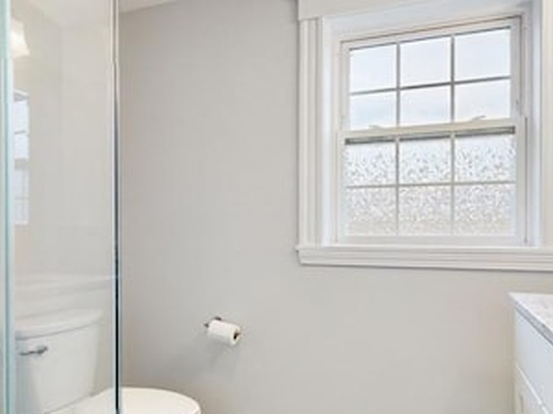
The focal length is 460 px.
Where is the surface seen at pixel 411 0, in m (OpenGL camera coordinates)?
(0.51, 0.78, -1.78)

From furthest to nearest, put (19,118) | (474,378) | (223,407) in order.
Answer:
(223,407) > (474,378) > (19,118)

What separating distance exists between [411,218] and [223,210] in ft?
2.63

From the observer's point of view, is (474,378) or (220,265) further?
(220,265)

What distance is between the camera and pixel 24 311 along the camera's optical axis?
1.07 meters

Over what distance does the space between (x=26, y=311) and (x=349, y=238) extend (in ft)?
4.10

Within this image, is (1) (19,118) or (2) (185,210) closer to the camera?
(1) (19,118)

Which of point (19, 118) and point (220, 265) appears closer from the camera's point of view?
point (19, 118)

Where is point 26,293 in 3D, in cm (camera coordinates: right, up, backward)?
(-57, -20, -105)

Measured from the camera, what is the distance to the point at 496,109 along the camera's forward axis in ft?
5.91

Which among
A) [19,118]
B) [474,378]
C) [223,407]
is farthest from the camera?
[223,407]

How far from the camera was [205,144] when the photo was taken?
6.85ft

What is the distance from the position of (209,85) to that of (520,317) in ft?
5.04

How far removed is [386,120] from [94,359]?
1421mm

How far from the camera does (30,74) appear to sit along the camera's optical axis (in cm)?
110

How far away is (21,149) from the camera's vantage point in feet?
3.38

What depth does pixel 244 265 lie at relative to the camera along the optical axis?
1999 mm

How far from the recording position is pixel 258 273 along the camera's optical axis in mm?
1975

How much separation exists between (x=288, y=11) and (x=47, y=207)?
4.38ft

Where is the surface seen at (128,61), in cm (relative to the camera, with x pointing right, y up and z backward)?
(-71, 69, -225)

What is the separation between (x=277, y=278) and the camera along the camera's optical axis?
1.95 meters

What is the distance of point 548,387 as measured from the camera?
1030 mm

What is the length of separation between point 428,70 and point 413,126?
0.23 meters
